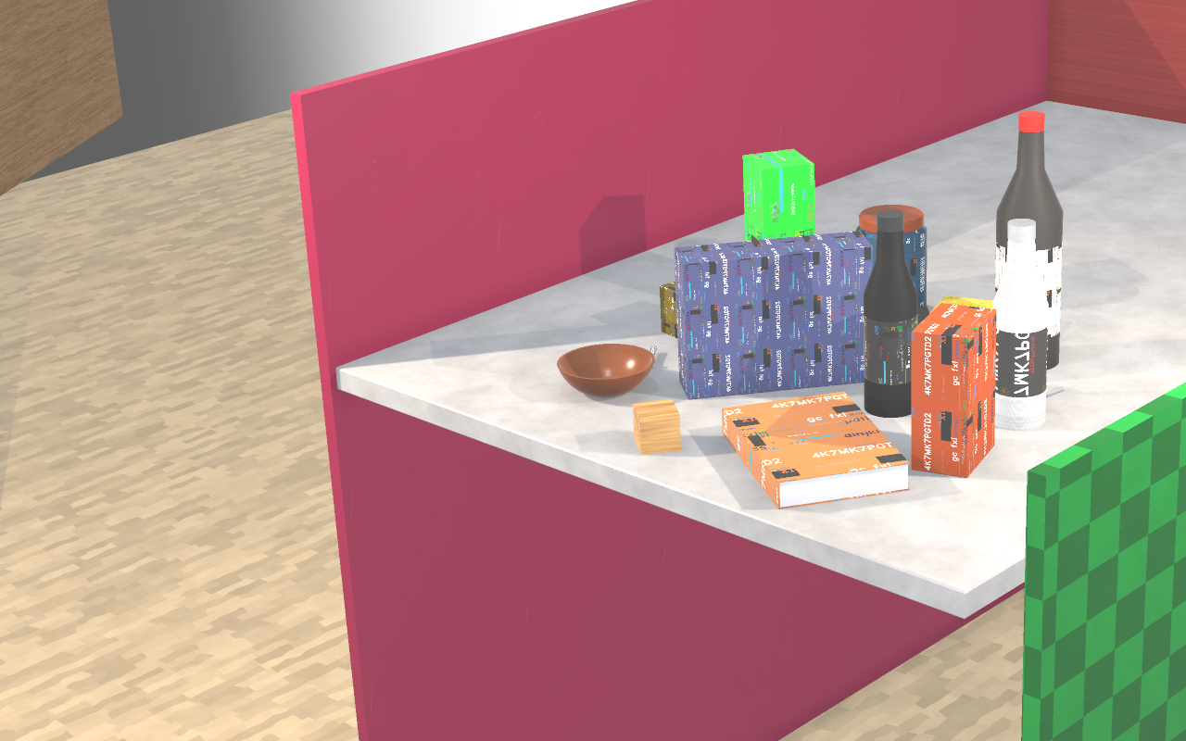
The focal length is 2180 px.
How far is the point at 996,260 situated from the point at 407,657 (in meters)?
0.95

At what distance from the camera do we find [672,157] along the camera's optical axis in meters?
3.04

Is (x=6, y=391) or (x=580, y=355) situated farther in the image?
(x=6, y=391)

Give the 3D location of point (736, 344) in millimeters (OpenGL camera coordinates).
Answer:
(165, 30, -2515)

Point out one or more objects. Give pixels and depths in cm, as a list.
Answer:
- bowl [606,369]: 260.8 cm

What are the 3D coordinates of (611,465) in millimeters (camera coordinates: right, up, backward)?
(21, -103, -2371)

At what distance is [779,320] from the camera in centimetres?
251.1

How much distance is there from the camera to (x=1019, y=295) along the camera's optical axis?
234.8cm

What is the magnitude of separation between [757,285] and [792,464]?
0.965ft

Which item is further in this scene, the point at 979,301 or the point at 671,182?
the point at 671,182

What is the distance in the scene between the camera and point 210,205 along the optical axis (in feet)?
21.45

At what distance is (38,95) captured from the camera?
697.6 cm

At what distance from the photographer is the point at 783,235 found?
271.5cm

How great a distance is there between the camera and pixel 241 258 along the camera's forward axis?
6040 mm

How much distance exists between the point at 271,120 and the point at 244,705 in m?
3.99

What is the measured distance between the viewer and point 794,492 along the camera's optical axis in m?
2.24

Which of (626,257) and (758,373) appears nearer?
(758,373)

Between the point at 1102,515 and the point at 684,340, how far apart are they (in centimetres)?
64.0
